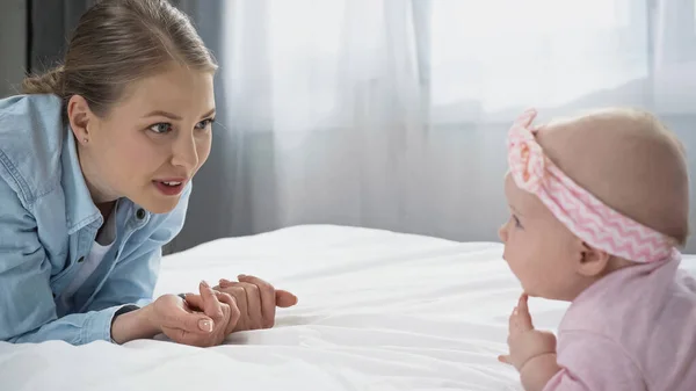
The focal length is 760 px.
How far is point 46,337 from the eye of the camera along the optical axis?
1.13 metres

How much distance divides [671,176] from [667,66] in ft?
4.81

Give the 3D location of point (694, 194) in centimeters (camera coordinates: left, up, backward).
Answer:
(-93, 0, -205)

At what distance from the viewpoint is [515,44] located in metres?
2.29

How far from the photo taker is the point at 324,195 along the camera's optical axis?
9.02 feet

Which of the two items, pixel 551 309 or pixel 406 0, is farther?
pixel 406 0

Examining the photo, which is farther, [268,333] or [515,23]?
[515,23]

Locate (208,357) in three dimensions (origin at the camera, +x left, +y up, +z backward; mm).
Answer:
(172, -200, -936)

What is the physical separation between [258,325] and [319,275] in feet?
1.42

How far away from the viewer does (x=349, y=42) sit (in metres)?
2.61

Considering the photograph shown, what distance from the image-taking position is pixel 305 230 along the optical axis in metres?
2.10

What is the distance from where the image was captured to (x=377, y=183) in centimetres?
261

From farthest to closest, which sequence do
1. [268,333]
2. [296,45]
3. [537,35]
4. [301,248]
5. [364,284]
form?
[296,45]
[537,35]
[301,248]
[364,284]
[268,333]

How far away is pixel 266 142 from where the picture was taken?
2885 mm

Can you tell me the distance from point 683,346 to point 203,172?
2.42 m

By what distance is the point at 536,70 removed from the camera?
2.26 meters

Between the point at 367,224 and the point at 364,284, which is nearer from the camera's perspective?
the point at 364,284

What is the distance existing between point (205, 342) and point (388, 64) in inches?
65.1

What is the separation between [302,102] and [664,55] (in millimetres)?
1229

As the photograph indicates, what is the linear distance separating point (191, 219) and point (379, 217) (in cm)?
82

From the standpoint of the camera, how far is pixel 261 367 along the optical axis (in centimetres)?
91

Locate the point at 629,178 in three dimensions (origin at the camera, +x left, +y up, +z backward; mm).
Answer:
(-272, 17, -736)

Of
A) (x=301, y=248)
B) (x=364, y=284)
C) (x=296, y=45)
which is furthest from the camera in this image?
(x=296, y=45)
